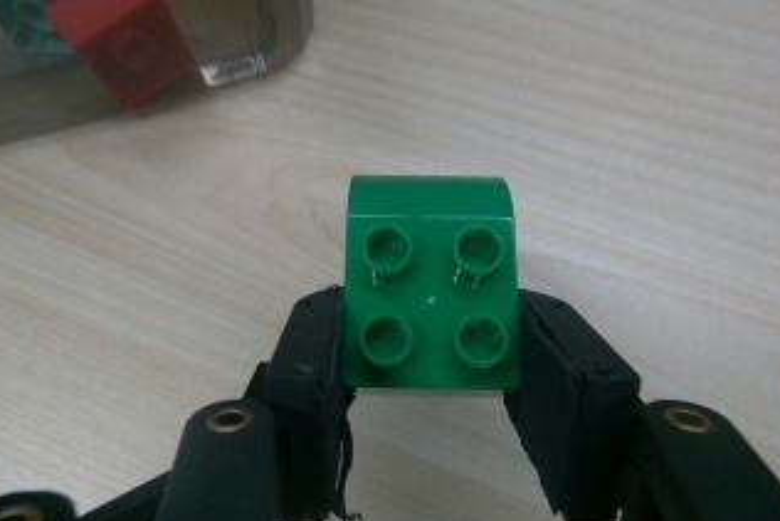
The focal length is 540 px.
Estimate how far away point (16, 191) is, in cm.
18.6
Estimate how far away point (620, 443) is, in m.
0.07
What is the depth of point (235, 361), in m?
0.16
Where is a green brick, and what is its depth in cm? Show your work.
Position in the image: (428, 282)
Endpoints: (430, 176), (430, 388)
Apparent size = 388 - 176 = 212 px
True size ~ 4.1 cm
Depth = focal length * true size / apparent size = 540 * 4.1 / 212 = 10.4 cm
